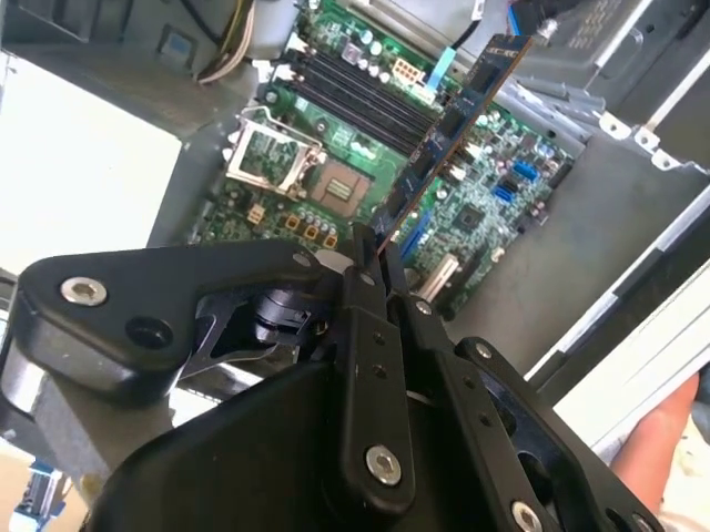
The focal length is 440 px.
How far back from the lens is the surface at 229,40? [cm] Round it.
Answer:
32 cm
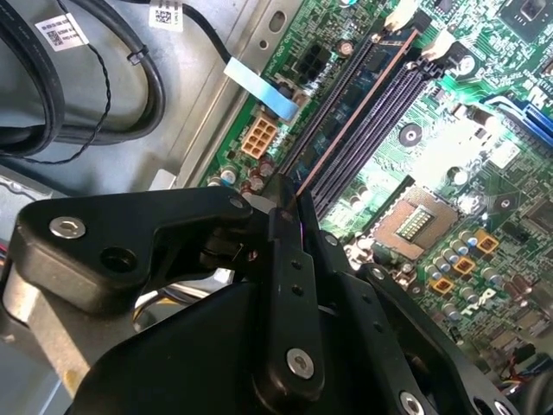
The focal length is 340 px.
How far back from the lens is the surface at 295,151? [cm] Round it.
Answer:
17 cm
